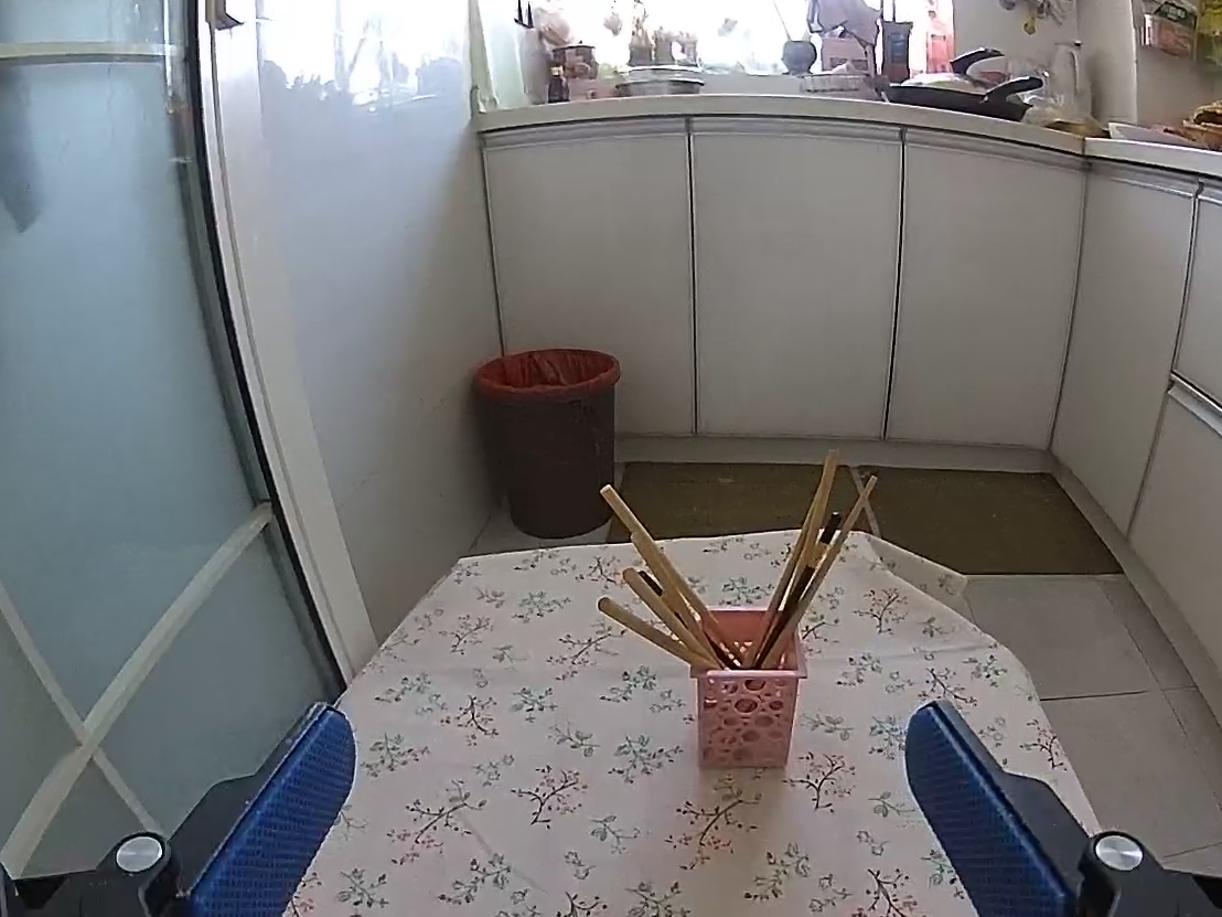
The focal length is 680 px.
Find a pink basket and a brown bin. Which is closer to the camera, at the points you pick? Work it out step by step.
Pink basket: at (741, 710), depth ≈ 45.6 cm
Brown bin: at (545, 401), depth ≈ 110.6 cm
Comparison: 45.6 < 110.6
Answer: pink basket
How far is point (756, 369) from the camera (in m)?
1.33
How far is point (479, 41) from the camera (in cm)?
103.7
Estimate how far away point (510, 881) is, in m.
0.41
